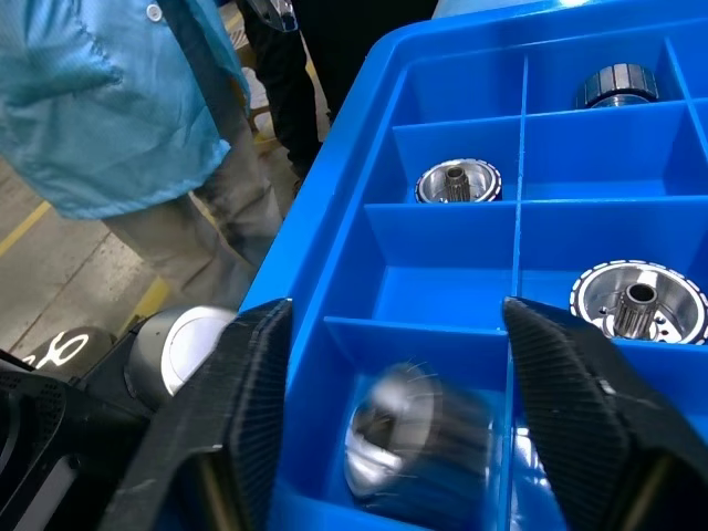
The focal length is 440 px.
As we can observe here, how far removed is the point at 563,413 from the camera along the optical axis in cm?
7.3

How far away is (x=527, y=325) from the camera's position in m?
0.091

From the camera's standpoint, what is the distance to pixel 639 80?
0.563 ft

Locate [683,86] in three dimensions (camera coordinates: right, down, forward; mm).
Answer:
(128, -67, 162)

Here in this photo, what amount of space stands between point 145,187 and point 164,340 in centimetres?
43.3

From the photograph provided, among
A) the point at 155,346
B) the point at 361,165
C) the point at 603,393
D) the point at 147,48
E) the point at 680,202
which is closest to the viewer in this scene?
the point at 603,393

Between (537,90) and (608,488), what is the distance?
190 mm

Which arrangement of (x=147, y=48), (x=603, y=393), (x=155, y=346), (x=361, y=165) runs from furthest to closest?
(x=147, y=48) → (x=155, y=346) → (x=361, y=165) → (x=603, y=393)

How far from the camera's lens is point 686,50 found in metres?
0.177

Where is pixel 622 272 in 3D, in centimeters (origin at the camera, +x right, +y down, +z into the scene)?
(9.1, 0.3, 14.1)

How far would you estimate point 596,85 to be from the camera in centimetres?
17.9

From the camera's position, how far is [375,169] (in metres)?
0.180

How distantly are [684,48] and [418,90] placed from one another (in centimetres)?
11.2

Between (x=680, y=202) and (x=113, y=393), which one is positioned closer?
(x=680, y=202)

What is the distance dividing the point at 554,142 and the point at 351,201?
8.8 centimetres

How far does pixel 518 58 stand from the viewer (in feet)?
0.653

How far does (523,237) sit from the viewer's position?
15.5 centimetres

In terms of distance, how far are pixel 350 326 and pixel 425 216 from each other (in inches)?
2.08

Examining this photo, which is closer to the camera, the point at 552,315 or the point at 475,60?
the point at 552,315

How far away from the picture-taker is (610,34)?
18.2 cm

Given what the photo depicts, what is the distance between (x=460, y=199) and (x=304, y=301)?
0.083 meters

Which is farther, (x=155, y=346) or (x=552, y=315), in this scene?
(x=155, y=346)

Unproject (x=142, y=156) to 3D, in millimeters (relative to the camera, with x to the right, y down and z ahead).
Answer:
(-303, -161, 645)
